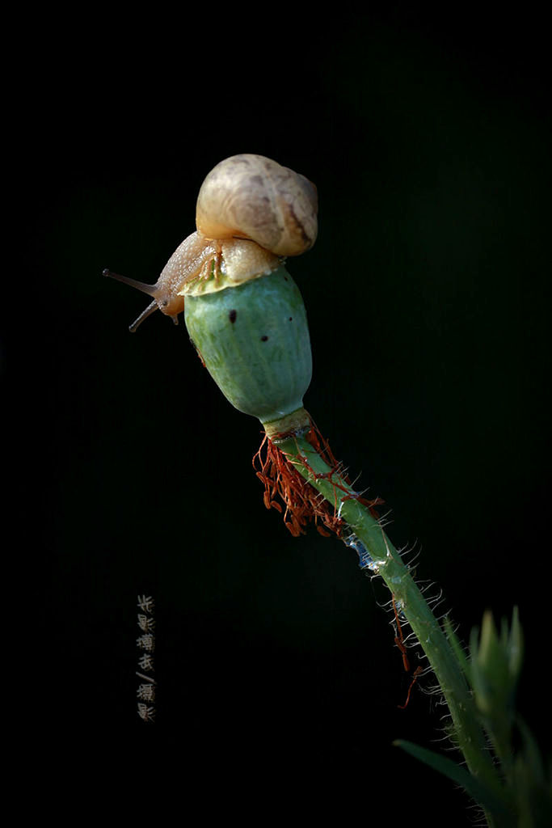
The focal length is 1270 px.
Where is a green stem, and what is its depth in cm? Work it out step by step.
Pixel: (408, 604)
Endpoints: (299, 435), (500, 792)
Apparent size = √((500 − 299)² + (792 − 435)²) = 410 px
Physical size ≈ 4.5 cm
Distance from the camera = focal length × physical size ÷ apparent size = 1270 × 4.5 ÷ 410 = 13.9 cm
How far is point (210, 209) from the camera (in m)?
0.137
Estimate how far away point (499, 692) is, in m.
0.113
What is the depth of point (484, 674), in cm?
11.3
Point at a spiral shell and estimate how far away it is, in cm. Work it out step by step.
Pixel: (258, 204)
Endpoints: (201, 187), (317, 222)
Apparent size = √((317 − 201)² + (222 − 187)²) = 121 px
Physical size ≈ 1.3 cm
Distance from the camera = focal length × physical size ÷ apparent size = 1270 × 1.3 ÷ 121 = 13.6 cm
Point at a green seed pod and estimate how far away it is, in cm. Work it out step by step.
Pixel: (254, 343)
Endpoints: (231, 286), (284, 416)
Apparent size = √((284 − 231)² + (416 − 286)²) = 140 px
Physical size ≈ 1.5 cm
Distance from the camera = focal length × physical size ÷ apparent size = 1270 × 1.5 ÷ 140 = 13.6 cm
